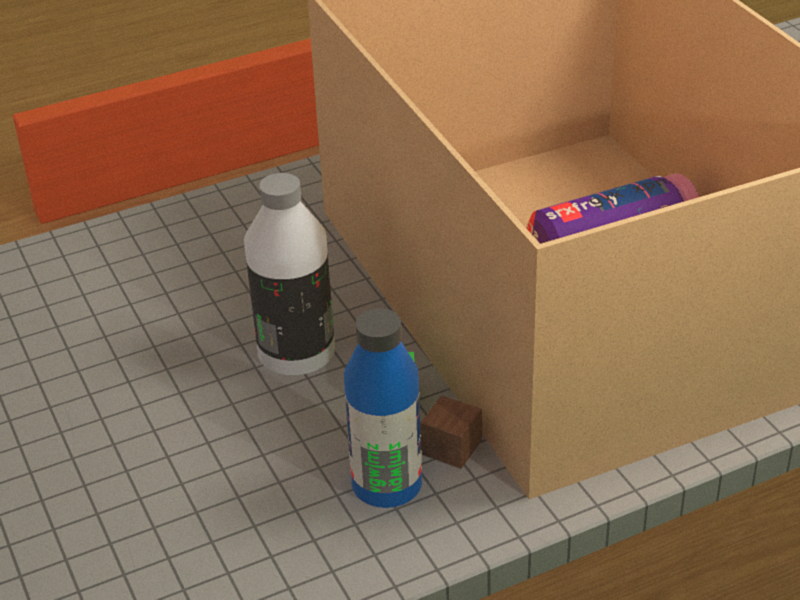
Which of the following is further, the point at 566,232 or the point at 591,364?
the point at 566,232

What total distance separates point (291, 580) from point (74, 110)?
72.52 inches

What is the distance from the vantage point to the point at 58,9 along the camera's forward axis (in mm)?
3466

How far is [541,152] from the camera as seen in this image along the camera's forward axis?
1366 millimetres

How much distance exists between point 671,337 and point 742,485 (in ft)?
0.482

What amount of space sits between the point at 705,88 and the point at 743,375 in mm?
289

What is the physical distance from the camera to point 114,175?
275.4cm

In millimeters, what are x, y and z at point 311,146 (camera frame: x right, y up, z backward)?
(-181, 315, -2925)

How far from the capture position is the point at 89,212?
277.2 cm

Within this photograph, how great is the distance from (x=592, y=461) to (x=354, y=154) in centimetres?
33.0

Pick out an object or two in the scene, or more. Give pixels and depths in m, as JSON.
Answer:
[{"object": "bottle", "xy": [289, 281], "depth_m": 1.071}]

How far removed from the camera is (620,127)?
136.2 cm

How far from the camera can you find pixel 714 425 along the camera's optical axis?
1.054 meters

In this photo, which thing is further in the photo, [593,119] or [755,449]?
[593,119]

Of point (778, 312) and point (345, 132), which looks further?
point (345, 132)

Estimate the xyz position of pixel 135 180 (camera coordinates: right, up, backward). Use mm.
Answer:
(-516, 233, -2781)

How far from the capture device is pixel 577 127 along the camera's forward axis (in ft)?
4.485

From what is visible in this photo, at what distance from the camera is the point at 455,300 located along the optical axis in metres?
1.042
